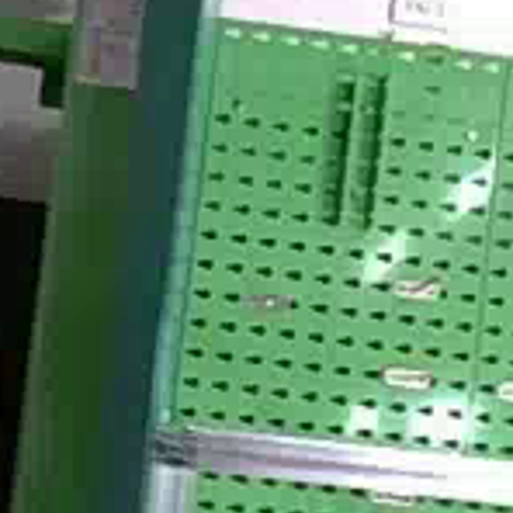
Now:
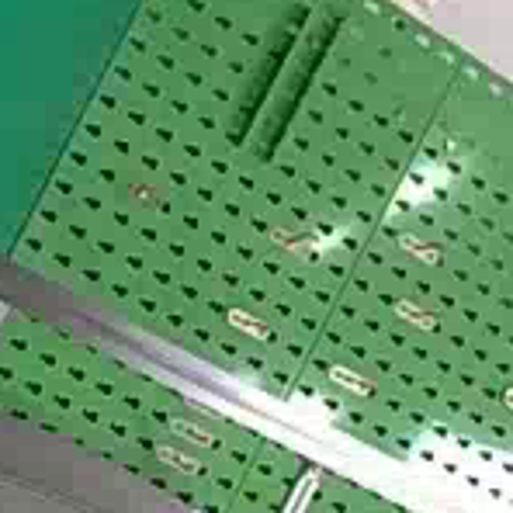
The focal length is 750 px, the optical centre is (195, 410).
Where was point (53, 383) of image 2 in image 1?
[251, 497]
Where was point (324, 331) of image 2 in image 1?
[478, 357]
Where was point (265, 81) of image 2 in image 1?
[338, 160]
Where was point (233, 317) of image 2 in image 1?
[391, 377]
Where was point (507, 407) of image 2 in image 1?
out of view
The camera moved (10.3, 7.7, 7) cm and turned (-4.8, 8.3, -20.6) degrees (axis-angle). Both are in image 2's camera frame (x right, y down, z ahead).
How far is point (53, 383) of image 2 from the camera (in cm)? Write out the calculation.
Same point in image 1: (251, 497)
Lens distortion: small
Corrected for the turn = (251, 497) rotated by (4.8, -8.3, 20.6) degrees = (122, 430)
Shift in x = 122 − 53 = 69 px
Pixels from centre = 122 − 195 = -73 px
Depth = (focal length × move right − pixels from centre × move ahead) / shift = (750 × 10.3 − (-73) × 7) / 69 = (7725 − (-511)) / 69 = 8236 / 69 = 119.4 cm
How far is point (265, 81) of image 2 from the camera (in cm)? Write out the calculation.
Same point in image 1: (338, 160)
Lens distortion: small
Corrected for the turn = (338, 160) rotated by (4.8, -8.3, 20.6) degrees = (322, 145)
Shift in y = 145 − 81 = 64 px
Pixels from centre = 145 − 410 = -265 px
Depth = (focal length × move down − pixels from centre × move ahead) / shift = (750 × 7.7 − (-265) × 7) / 64 = (5775 − (-1855)) / 64 = 7630 / 64 = 119.2 cm
